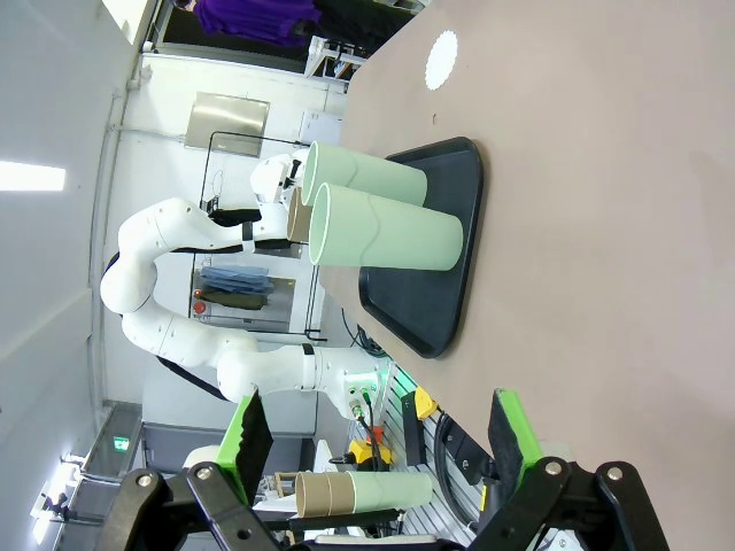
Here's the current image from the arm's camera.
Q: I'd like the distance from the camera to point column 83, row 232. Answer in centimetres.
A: Depth: 330.9cm.
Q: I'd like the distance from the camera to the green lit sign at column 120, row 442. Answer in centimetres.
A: Depth: 371.3cm.
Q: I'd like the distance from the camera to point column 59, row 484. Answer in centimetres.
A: Depth: 268.1cm.
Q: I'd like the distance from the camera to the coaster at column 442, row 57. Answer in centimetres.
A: Depth: 53.6cm.
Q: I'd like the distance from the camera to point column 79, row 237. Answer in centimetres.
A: Depth: 324.2cm.
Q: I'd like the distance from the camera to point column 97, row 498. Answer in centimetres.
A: Depth: 278.0cm.
